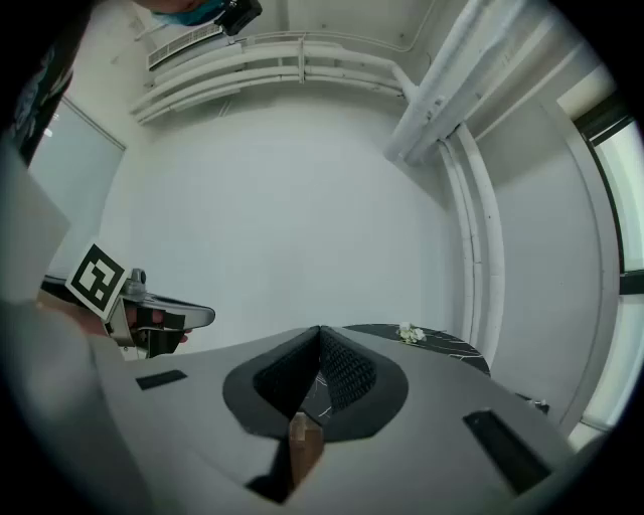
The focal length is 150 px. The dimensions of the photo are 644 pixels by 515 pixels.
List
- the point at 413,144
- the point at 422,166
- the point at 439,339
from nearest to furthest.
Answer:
the point at 439,339, the point at 413,144, the point at 422,166

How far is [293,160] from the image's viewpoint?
100.9cm

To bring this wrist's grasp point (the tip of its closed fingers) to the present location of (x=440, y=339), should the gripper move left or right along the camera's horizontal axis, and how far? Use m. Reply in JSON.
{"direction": "right", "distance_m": 0.575}

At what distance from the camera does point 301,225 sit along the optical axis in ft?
3.15

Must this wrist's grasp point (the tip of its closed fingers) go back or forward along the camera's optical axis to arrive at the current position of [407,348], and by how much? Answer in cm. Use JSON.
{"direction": "back", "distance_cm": 3.5}

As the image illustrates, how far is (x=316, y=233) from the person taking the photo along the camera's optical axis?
96.1 centimetres

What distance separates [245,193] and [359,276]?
0.97 meters

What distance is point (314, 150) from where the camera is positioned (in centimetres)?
102.6

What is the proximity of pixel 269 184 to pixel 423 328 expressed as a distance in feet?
4.45

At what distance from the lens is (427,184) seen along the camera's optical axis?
105.1 cm

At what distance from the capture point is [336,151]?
3.391 feet

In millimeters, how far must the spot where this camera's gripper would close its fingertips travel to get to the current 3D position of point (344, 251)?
872

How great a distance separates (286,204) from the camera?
96.9 centimetres

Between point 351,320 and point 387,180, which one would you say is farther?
point 387,180

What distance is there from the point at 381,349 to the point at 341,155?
1263mm

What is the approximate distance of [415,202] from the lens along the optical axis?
3.371 feet

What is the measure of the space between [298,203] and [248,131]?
886 millimetres

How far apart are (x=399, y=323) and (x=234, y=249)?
1.21 m

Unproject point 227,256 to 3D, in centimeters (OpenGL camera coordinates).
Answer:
(-62.2, -1.1, -91.5)

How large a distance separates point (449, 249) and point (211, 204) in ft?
6.07

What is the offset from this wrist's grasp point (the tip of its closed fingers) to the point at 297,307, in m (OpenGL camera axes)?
(-0.145, -0.268, -0.799)

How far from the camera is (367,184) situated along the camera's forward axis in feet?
3.35

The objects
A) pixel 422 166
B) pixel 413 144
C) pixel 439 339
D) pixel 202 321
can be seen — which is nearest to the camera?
pixel 202 321

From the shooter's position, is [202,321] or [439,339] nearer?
[202,321]

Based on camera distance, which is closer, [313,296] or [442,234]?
[313,296]

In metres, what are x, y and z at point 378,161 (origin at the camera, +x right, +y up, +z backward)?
(0.448, 0.741, -1.047)

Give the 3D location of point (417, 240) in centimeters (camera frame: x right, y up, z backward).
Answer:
(69.0, 10.5, -99.6)
